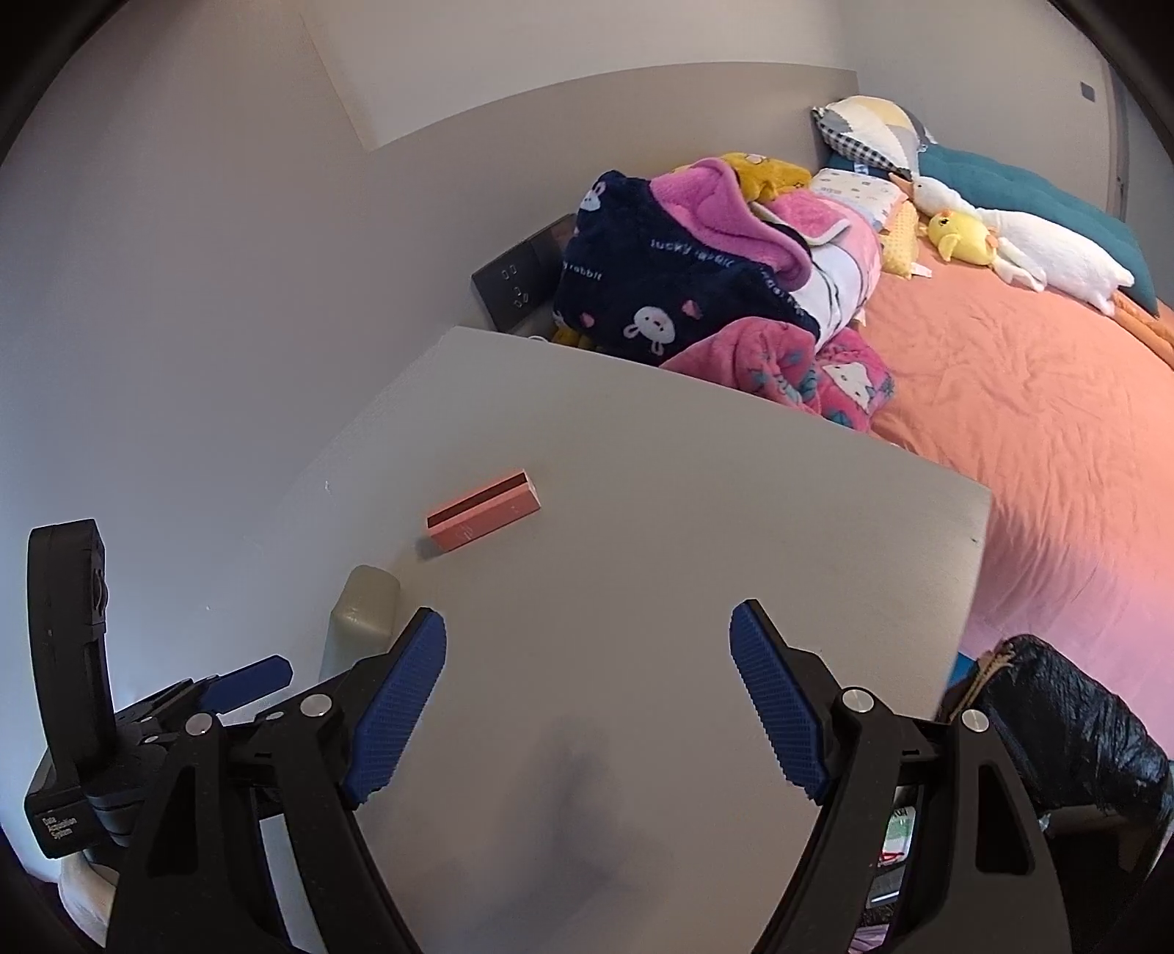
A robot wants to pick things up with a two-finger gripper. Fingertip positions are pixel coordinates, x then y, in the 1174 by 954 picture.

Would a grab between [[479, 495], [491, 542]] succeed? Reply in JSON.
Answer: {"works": true}

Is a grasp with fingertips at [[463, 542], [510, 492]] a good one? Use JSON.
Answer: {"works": false, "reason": "too_narrow"}

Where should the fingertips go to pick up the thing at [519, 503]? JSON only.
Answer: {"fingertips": [[426, 542], [544, 475]]}

